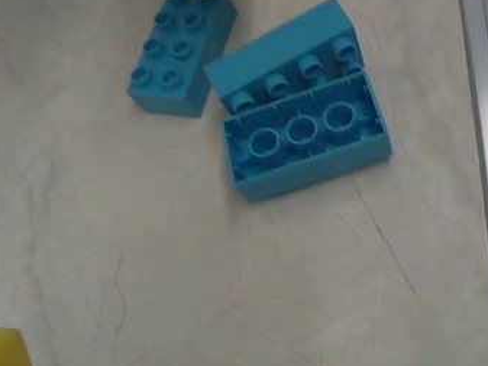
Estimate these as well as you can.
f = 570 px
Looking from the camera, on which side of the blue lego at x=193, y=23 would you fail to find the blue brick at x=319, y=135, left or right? Left.
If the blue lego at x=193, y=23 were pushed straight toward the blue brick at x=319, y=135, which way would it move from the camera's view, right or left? Right.
